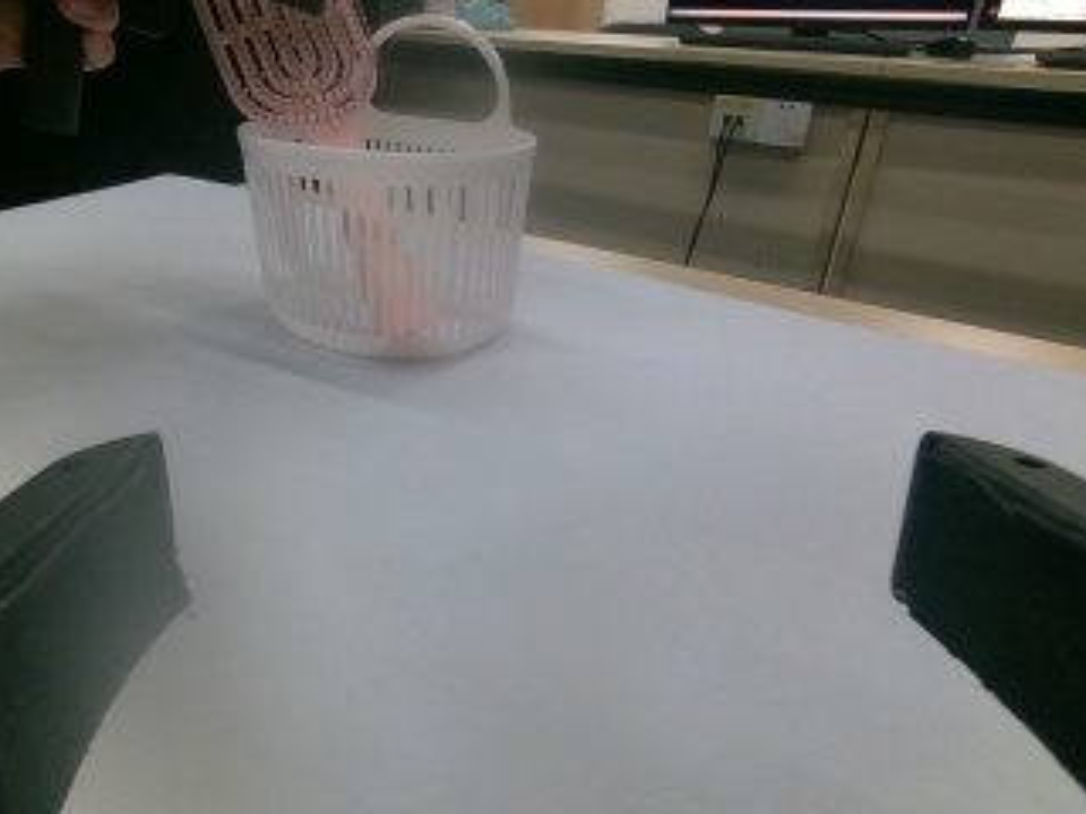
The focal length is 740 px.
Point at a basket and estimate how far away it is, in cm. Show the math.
Pixel: (385, 239)
Opposite edges: (255, 215), (530, 169)
Size in the image = sqrt((530 - 255)^2 + (215 - 169)^2) = 279 px
Real size ≈ 12.6 cm
Distance from the camera = focal length * real size / size in the image = 740 * 12.6 / 279 = 33.4 cm
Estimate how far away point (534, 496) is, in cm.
25.3
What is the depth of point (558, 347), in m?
0.358
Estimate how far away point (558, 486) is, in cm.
25.9
